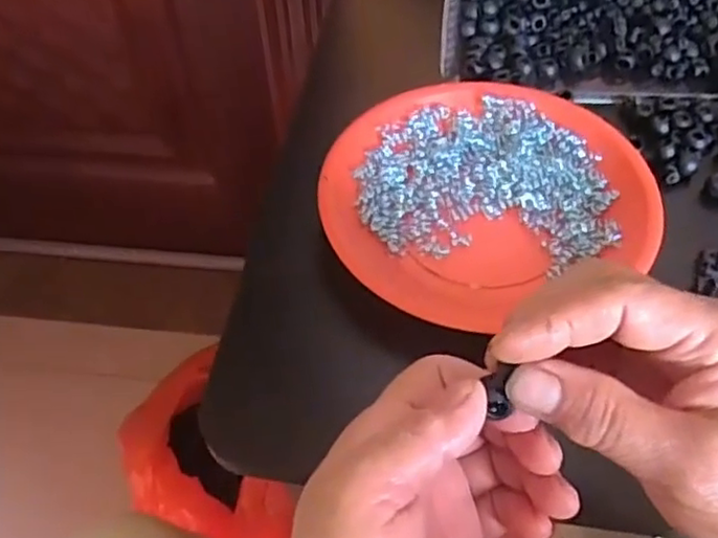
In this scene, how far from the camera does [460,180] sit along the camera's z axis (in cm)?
43.9

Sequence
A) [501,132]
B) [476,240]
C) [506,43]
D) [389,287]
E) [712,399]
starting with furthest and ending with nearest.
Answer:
[506,43]
[501,132]
[476,240]
[389,287]
[712,399]

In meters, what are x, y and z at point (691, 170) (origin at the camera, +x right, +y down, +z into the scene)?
(0.212, -0.063, 0.442)

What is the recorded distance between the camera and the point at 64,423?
1.354 m

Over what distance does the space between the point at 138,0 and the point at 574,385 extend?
34.51 inches

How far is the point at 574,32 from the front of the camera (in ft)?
1.691

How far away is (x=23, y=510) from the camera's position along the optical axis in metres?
1.312

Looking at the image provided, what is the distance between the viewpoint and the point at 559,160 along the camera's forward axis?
0.440m

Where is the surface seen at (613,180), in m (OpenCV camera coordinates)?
(0.155, -0.054, 0.423)

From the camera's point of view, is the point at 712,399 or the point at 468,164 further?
the point at 468,164

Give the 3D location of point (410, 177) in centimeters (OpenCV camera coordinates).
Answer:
(3.3, -5.8, 44.1)

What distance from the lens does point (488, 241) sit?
1.364 feet

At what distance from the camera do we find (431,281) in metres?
0.397

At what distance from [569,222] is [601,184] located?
0.034 metres

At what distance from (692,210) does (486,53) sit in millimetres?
178

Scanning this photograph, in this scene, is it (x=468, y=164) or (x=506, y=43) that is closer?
(x=468, y=164)

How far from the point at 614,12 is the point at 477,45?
107 mm

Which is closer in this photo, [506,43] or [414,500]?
[414,500]

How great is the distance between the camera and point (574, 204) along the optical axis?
42.3 cm

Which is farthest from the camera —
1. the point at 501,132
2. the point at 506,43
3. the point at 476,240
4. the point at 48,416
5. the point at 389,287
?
the point at 48,416

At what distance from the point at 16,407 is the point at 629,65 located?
4.066ft

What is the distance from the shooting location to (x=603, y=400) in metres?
0.218
